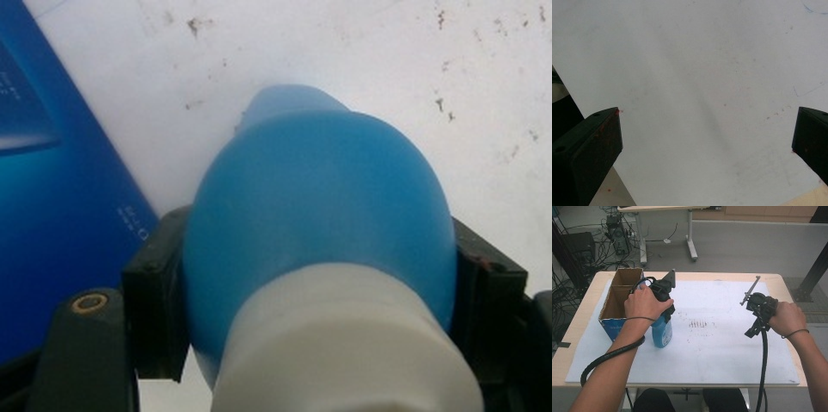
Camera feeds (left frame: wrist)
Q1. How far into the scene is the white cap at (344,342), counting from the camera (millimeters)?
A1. Maybe 49 mm.

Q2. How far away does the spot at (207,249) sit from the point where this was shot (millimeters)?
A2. About 77 mm from the camera.

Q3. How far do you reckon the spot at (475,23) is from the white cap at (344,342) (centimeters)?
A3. 21 cm

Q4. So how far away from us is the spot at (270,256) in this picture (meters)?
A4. Approximately 0.07 m.

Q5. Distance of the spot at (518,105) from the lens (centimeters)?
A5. It's 21 cm away.

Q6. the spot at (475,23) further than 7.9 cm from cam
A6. yes

